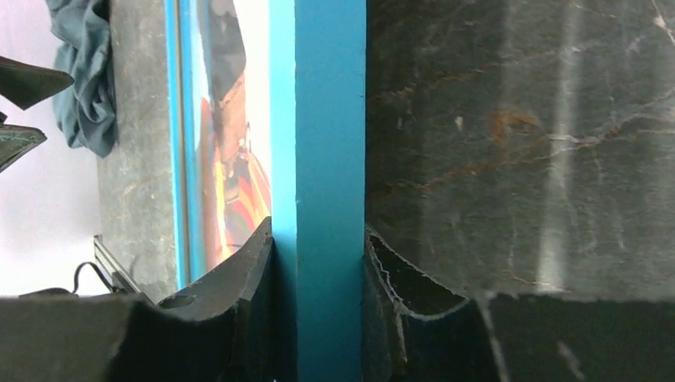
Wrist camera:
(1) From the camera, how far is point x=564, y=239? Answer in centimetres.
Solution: Around 15.0 cm.
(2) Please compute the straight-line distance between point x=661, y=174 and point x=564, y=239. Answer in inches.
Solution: Around 1.5 in.
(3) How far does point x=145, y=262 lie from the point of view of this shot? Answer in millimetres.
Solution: Around 581 mm.
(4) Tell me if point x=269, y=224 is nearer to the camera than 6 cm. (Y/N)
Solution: N.
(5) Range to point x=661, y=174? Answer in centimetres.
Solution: Around 12.7 cm.
